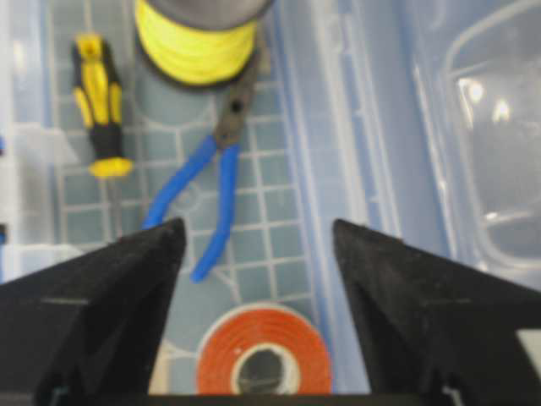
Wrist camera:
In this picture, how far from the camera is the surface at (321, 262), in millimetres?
360 mm
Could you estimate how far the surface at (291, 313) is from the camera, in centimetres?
33.6 cm
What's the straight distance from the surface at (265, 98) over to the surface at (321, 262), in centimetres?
11.9 cm
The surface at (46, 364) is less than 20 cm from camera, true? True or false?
true
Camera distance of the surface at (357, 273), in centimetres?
13.4 cm
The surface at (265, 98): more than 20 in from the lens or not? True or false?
false
